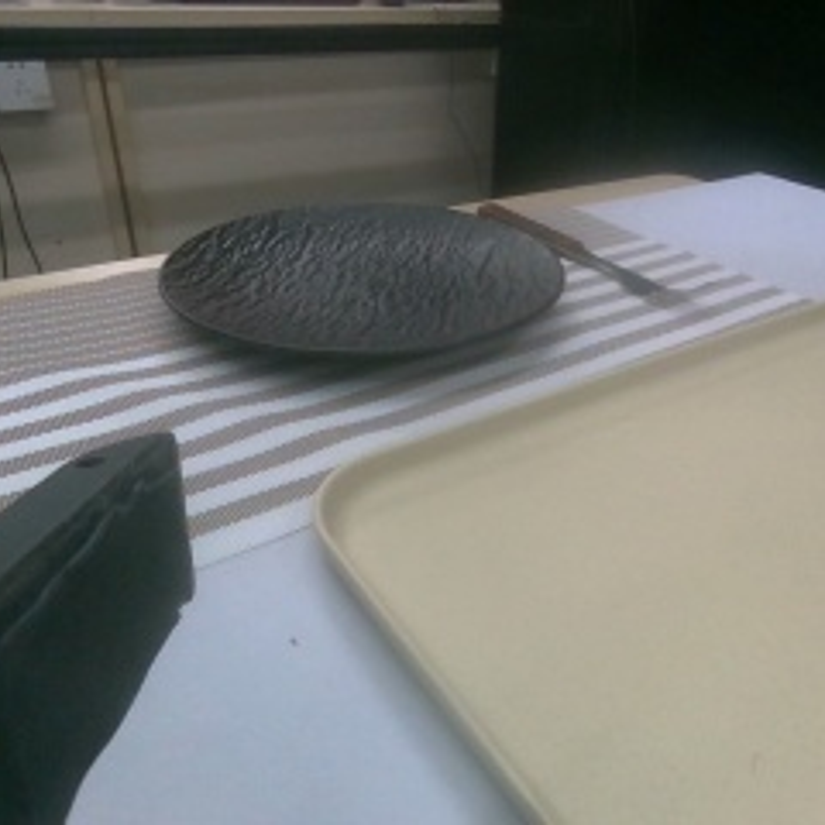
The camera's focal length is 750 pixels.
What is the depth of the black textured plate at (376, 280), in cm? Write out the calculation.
Physical span ≈ 20.3 cm
Opposite edges: (163, 278), (562, 278)
Span in the image = 562 - 163 = 399 px
Distance = focal length * physical span / span in the image = 750 * 20.3 / 399 = 38.2 cm
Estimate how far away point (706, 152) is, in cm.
116.4
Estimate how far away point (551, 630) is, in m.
0.212
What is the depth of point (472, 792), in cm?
17.3
